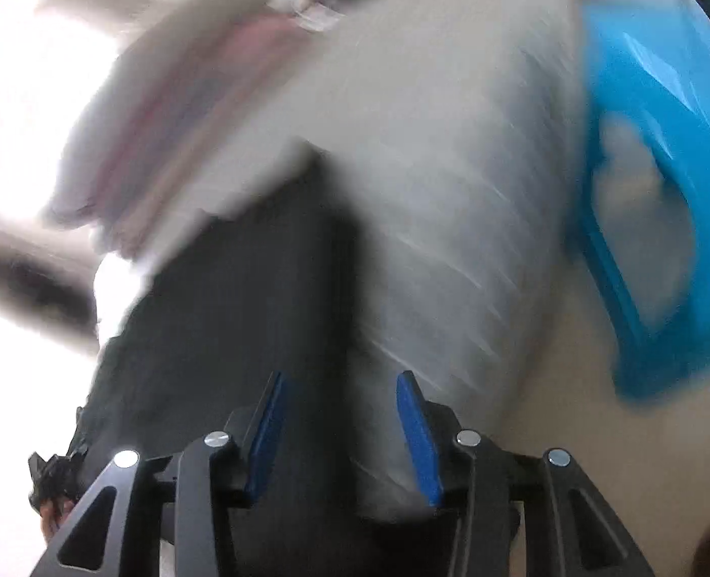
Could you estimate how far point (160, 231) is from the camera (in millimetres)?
742

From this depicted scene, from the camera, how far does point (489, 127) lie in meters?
0.230

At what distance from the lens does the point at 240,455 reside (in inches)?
2.75

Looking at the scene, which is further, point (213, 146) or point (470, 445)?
point (213, 146)

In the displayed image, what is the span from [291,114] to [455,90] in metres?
0.326

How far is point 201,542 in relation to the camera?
0.039m

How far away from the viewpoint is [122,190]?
28.27 inches

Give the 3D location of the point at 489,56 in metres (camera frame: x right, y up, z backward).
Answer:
(0.156, 0.267, -0.261)

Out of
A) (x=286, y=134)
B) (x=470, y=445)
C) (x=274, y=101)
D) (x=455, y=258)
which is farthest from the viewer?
(x=274, y=101)

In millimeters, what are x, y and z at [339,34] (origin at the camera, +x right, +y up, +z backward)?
(-30, 643, -596)

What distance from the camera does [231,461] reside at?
0.221 feet

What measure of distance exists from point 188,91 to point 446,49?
692 millimetres

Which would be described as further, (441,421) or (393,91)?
(393,91)

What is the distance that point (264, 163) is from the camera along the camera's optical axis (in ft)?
1.485

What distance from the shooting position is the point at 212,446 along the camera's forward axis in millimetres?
67

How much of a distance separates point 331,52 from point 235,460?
0.739 metres

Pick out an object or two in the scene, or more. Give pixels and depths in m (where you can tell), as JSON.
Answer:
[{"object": "blue stool", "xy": [658, 192]}, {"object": "bed", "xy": [440, 167], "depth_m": 0.239}]

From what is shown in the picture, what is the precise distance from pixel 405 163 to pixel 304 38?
0.721 meters
